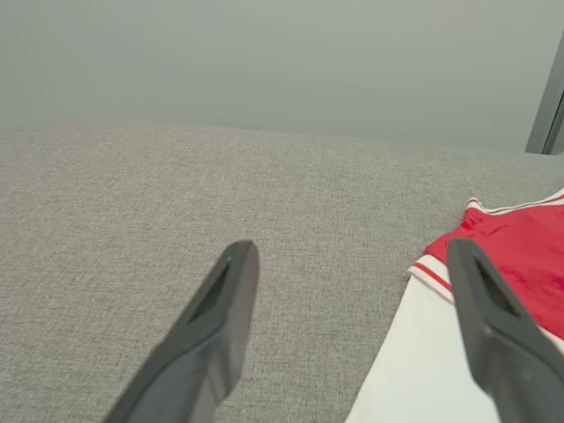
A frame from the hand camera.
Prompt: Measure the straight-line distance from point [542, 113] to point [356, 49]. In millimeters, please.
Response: 297

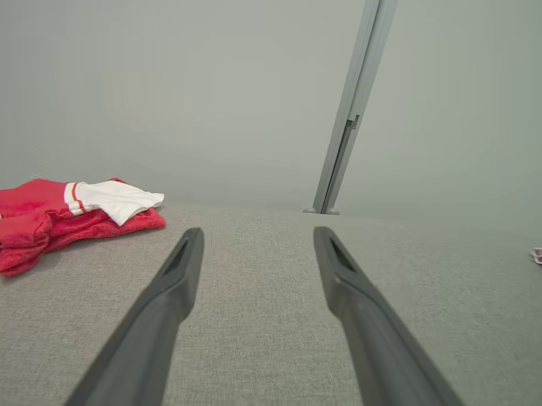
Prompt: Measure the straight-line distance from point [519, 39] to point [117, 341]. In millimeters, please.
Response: 963

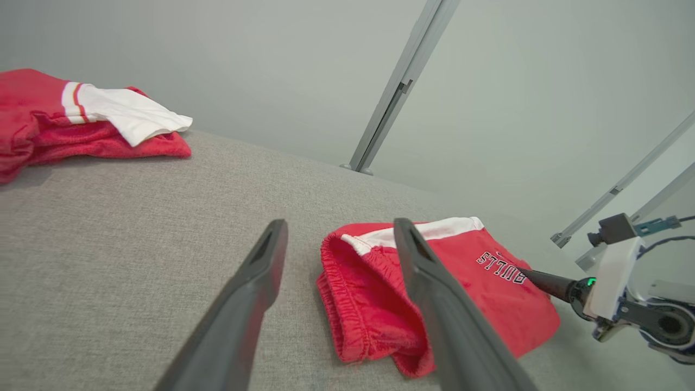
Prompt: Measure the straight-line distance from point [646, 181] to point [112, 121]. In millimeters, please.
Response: 1523

